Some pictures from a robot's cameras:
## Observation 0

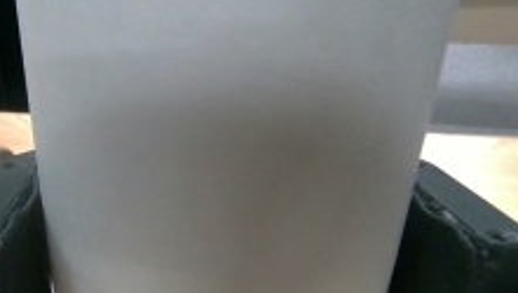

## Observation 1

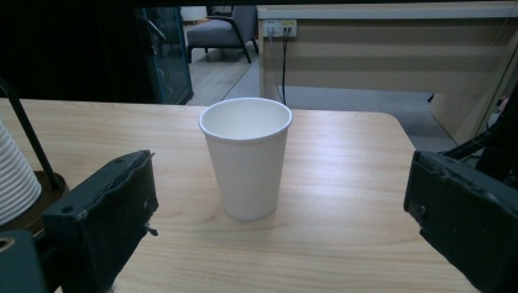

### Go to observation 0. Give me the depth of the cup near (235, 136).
53 millimetres

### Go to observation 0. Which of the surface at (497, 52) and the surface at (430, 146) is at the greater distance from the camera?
the surface at (497, 52)

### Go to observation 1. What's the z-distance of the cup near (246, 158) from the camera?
195 millimetres

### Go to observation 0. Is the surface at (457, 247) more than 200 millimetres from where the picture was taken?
no

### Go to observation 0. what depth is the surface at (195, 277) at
61 millimetres

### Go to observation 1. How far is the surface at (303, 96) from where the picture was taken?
2238 millimetres

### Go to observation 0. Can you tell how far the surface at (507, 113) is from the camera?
1850 millimetres

